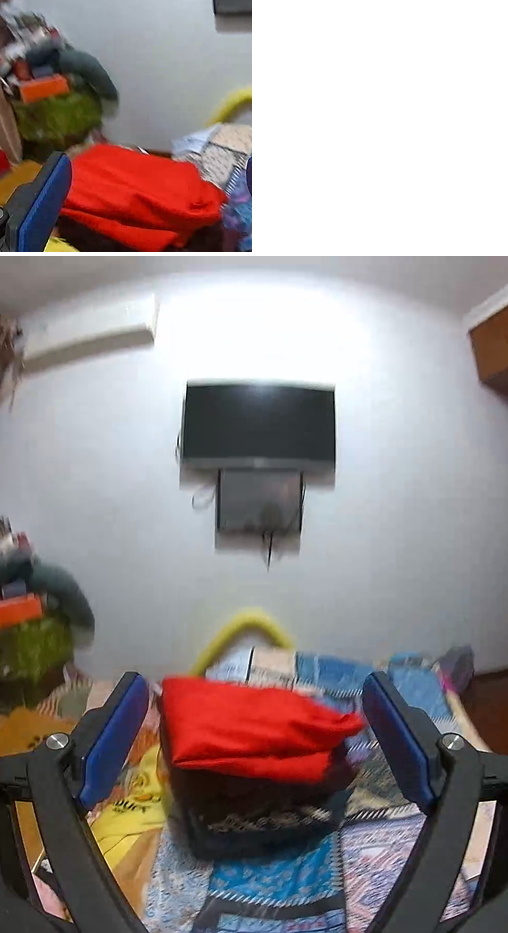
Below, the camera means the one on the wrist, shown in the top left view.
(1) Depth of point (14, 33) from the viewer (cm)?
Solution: roughly 177.0 cm
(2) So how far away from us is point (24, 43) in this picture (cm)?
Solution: roughly 162.9 cm
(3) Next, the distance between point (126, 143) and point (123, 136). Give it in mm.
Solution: roughly 49 mm
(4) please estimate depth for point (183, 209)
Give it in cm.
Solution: roughly 32.3 cm
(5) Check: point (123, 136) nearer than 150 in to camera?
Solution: yes
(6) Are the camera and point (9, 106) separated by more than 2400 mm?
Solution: no
